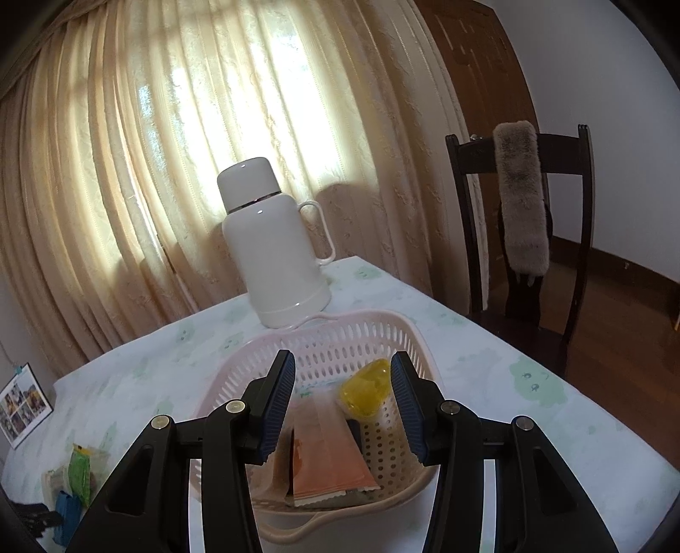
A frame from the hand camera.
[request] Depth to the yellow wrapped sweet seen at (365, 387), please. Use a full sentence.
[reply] In camera coordinates, the yellow wrapped sweet seen at (365, 387) has a depth of 185 mm.
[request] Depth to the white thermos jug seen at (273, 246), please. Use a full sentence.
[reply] In camera coordinates, the white thermos jug seen at (273, 246) has a depth of 341 mm.
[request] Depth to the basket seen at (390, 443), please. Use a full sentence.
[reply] In camera coordinates, the basket seen at (390, 443) has a depth of 169 mm.
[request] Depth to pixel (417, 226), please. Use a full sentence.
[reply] In camera coordinates, pixel (417, 226) has a depth of 1082 mm.
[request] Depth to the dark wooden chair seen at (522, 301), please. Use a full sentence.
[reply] In camera coordinates, the dark wooden chair seen at (522, 301) has a depth of 600 mm.
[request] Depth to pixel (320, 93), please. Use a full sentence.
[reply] In camera coordinates, pixel (320, 93) has a depth of 774 mm.
